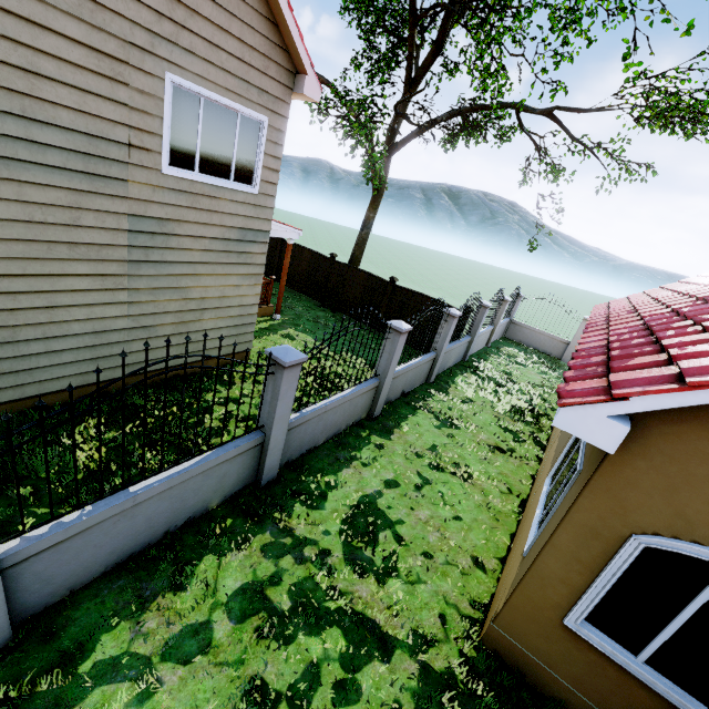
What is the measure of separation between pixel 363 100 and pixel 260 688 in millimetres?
12898

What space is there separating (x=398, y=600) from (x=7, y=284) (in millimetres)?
6784

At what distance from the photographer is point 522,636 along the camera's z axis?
4.04 meters

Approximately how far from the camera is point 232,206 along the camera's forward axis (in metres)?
7.08

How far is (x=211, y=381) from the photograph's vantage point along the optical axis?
8008 mm

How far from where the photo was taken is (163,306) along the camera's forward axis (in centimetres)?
684

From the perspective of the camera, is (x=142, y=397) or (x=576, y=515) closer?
(x=576, y=515)

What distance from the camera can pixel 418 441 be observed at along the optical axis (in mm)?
8016

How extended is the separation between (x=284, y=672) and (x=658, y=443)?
4.19 meters

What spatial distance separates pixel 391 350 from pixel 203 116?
18.0ft

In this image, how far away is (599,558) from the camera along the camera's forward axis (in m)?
3.43

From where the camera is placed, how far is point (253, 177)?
7.22 metres

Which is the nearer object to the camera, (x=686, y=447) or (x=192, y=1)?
(x=686, y=447)

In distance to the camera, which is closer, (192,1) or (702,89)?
(192,1)

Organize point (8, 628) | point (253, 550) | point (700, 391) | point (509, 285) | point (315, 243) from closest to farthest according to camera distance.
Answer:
point (700, 391), point (8, 628), point (253, 550), point (315, 243), point (509, 285)

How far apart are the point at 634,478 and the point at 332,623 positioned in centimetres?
358

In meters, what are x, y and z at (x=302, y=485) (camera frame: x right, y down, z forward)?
(-0.87, 2.21, 5.96)

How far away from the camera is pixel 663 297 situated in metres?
7.72

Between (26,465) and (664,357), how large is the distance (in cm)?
778

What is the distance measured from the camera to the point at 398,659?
13.1 feet

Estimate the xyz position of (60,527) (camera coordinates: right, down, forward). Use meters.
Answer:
(-2.79, 1.64, 3.36)

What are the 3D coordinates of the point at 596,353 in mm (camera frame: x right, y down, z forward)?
(2995, -7, 4387)

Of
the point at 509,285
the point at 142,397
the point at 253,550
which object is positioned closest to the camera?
the point at 253,550
